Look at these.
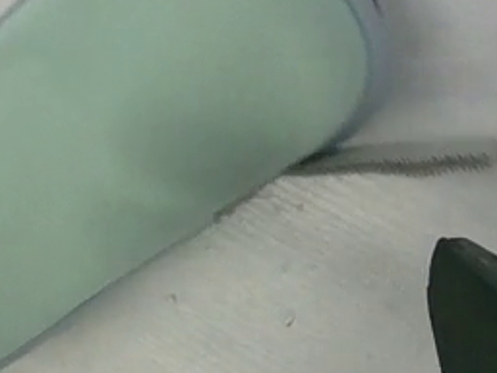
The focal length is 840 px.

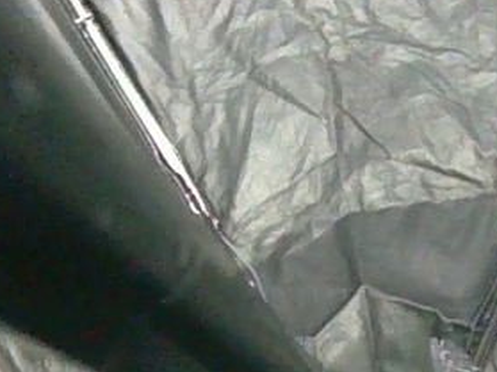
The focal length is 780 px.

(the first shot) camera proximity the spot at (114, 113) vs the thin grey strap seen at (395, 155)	The spot at (114, 113)
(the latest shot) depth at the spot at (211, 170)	254 mm
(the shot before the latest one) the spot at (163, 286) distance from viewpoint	268 mm
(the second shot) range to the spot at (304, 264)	241 mm
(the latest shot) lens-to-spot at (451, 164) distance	243 mm
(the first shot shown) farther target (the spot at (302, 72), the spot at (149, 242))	The spot at (149, 242)
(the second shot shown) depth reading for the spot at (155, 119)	256 mm
